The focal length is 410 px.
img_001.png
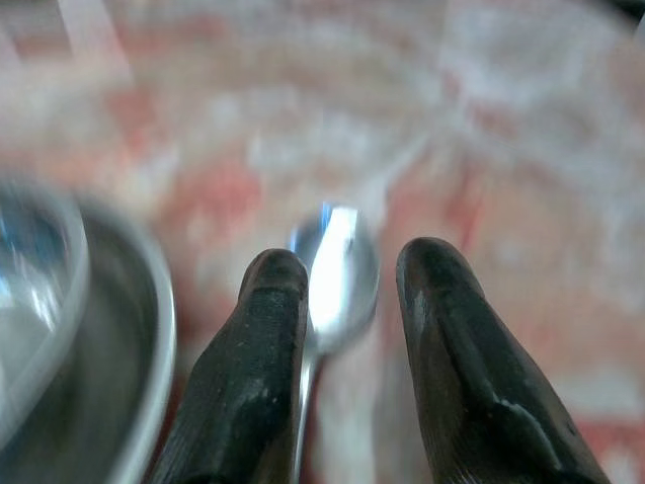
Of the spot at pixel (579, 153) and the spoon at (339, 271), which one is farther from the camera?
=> spot at pixel (579, 153)
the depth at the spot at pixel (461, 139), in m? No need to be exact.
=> 0.25
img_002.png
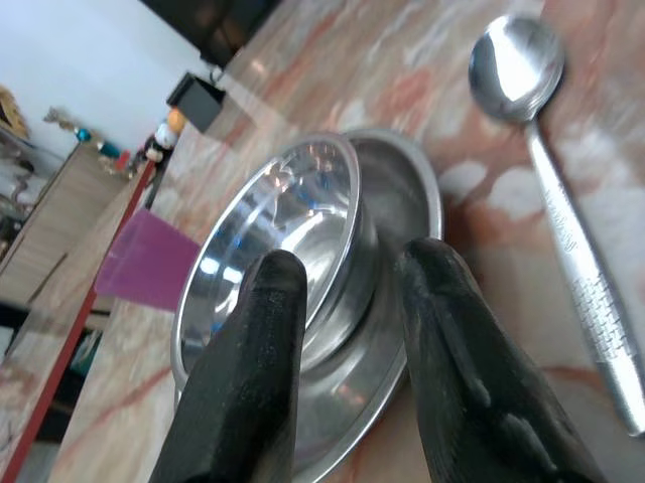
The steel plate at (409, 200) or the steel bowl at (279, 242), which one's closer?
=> steel plate
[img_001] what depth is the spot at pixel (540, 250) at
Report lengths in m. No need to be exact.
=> 0.18
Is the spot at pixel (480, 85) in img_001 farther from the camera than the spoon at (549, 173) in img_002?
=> Yes.
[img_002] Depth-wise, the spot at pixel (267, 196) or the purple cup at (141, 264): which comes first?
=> spot at pixel (267, 196)
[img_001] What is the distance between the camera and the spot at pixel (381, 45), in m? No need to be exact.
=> 0.36
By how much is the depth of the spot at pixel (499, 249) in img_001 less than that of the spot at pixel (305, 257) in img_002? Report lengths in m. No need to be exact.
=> 0.05
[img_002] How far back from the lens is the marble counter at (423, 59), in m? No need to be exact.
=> 0.27
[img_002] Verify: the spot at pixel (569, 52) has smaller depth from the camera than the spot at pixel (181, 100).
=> Yes.
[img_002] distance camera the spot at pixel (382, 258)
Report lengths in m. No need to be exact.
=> 0.20
